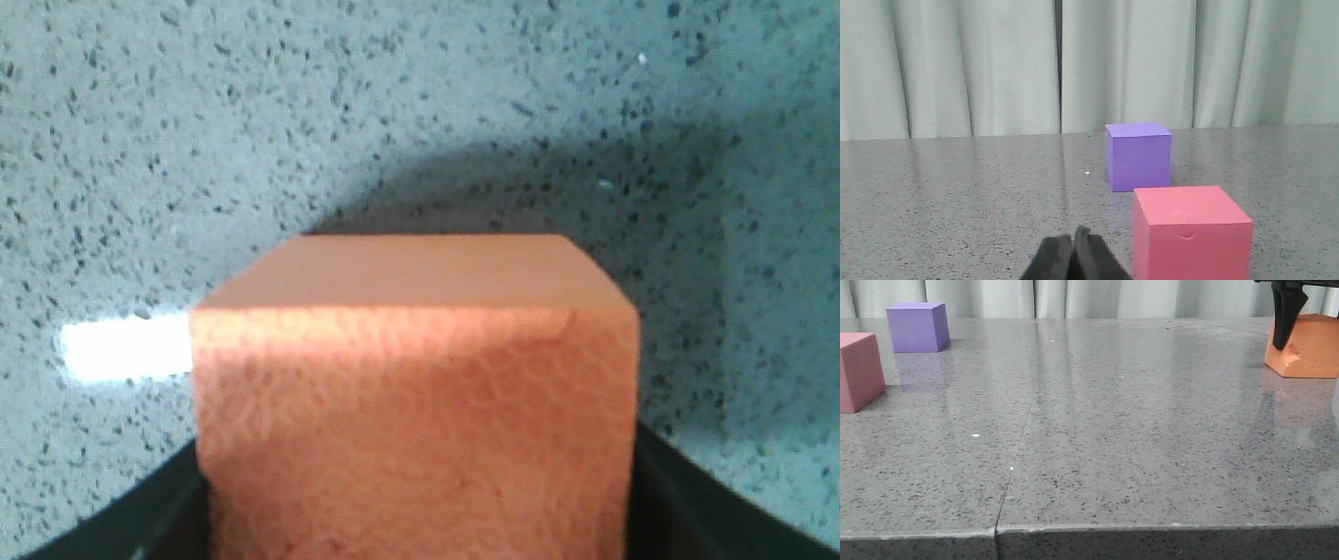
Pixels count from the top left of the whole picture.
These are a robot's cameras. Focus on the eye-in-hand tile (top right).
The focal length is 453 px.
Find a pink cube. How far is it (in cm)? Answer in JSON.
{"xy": [1192, 249], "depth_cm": 26.2}
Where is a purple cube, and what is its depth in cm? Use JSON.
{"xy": [1139, 156], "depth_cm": 46.2}
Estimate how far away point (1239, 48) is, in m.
0.705
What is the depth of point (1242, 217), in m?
0.263
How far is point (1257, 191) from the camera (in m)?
0.462
